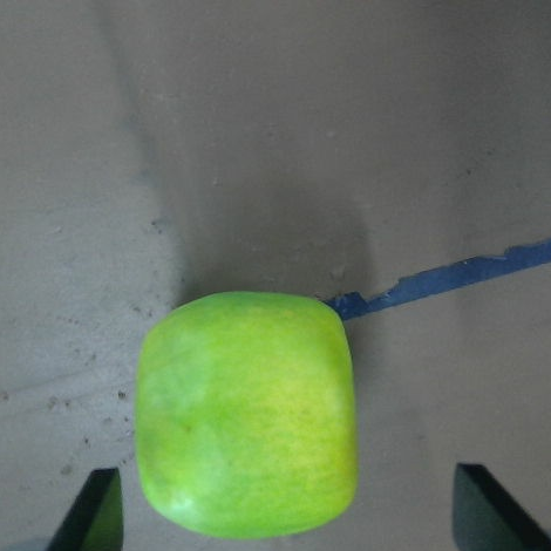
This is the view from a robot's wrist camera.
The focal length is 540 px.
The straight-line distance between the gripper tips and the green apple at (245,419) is 28 millimetres.
